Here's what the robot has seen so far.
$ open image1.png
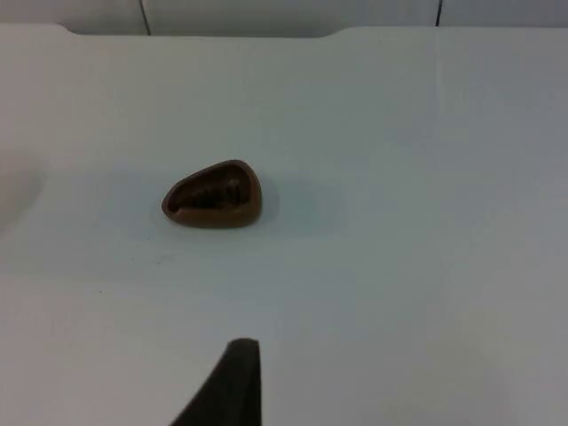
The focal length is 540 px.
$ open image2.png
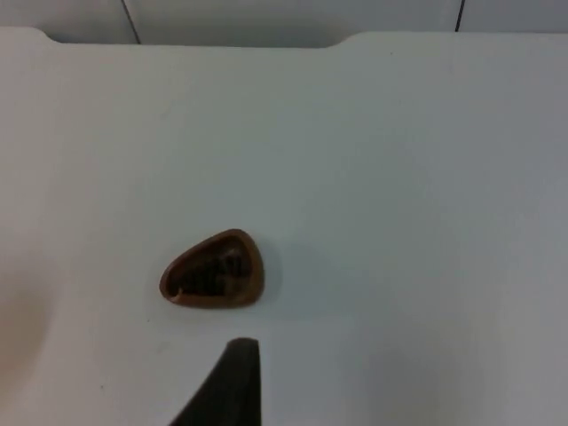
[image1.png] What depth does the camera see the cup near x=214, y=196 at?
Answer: The depth of the cup near x=214, y=196 is 520 millimeters.
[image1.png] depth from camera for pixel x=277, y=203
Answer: Along the camera's viewing axis, pixel x=277, y=203 is 524 millimeters out.
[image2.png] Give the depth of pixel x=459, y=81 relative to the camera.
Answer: The camera sees pixel x=459, y=81 at a depth of 598 millimeters.
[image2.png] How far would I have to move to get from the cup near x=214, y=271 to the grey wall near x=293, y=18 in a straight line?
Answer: Taking depth into account, the cup near x=214, y=271 and the grey wall near x=293, y=18 are 328 millimeters apart.
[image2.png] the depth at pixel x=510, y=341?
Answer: The z-distance from the camera to pixel x=510, y=341 is 455 millimeters.
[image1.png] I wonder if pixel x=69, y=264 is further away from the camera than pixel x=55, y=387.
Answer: Yes
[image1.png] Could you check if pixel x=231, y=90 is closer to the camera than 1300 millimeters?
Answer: Yes
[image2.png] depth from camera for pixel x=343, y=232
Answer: Along the camera's viewing axis, pixel x=343, y=232 is 518 millimeters out.
